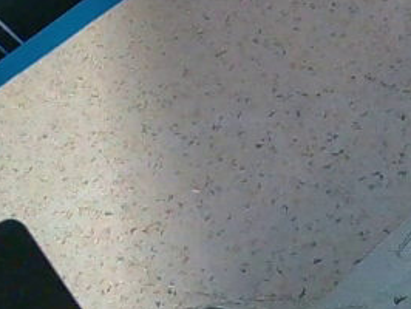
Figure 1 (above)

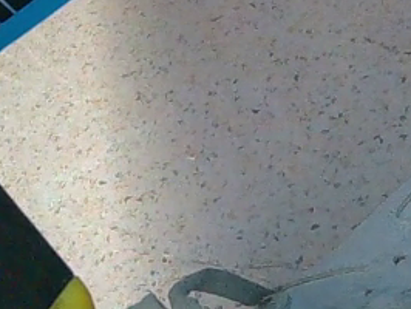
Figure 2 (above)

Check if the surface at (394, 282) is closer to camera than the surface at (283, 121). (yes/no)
yes
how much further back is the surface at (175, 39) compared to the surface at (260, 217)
~0.111 m
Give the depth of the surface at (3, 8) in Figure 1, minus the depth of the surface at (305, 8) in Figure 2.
0.213 m
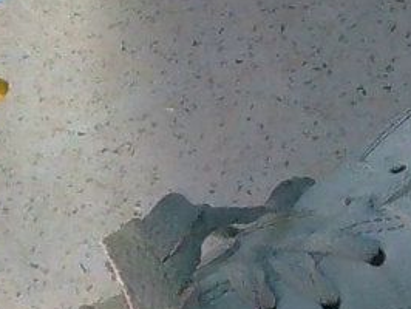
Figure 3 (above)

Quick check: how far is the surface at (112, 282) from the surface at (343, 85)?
~0.129 m
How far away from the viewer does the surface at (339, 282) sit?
~0.114 m
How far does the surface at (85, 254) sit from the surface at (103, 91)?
~0.103 m
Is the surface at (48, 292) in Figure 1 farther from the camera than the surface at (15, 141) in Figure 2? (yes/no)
no
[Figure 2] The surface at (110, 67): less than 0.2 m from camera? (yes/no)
no
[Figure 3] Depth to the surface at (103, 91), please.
~0.344 m
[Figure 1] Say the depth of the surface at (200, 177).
~0.327 m
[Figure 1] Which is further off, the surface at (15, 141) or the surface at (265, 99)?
the surface at (15, 141)
